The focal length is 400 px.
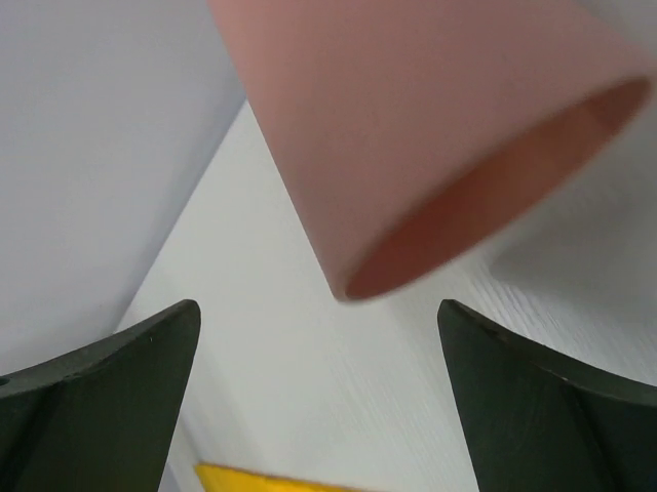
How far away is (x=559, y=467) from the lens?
7.4cm

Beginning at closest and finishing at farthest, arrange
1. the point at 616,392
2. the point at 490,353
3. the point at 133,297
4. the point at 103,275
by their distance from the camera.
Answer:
the point at 616,392 → the point at 490,353 → the point at 103,275 → the point at 133,297

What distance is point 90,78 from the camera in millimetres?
172

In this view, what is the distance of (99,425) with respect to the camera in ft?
0.269

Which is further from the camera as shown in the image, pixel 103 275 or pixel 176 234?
pixel 103 275

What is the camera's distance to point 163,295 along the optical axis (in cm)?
47.8

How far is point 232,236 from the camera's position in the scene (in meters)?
0.302

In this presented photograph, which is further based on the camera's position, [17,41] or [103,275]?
[103,275]

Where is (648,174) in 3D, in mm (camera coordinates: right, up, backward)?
(91, 21, -112)

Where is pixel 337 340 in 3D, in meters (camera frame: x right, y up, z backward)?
(0.005, -0.056, -0.245)

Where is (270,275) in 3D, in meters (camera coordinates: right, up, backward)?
(-0.040, -0.018, -0.279)

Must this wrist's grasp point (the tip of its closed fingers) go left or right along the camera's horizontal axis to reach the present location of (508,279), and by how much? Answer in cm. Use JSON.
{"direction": "right", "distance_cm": 7.2}

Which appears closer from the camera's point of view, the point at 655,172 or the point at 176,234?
the point at 655,172

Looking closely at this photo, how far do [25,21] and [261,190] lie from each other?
13.9 centimetres

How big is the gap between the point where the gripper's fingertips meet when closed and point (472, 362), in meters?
0.057

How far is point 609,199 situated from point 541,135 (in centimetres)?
2.9

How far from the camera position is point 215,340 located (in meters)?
0.397

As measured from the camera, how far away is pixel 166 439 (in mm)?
118

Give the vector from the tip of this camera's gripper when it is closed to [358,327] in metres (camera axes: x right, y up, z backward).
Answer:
(0.021, -0.024, -0.077)

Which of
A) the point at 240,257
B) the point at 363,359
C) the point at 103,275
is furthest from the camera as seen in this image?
the point at 103,275

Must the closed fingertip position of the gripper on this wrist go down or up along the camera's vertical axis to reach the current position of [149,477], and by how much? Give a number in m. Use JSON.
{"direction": "down", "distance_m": 0.041}

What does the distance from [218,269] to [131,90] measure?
0.571 feet

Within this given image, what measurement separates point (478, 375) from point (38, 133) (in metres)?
0.214

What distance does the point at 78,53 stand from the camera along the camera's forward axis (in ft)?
0.520

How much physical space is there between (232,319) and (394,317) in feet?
0.618

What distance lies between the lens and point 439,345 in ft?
0.613

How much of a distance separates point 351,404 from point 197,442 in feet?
1.421
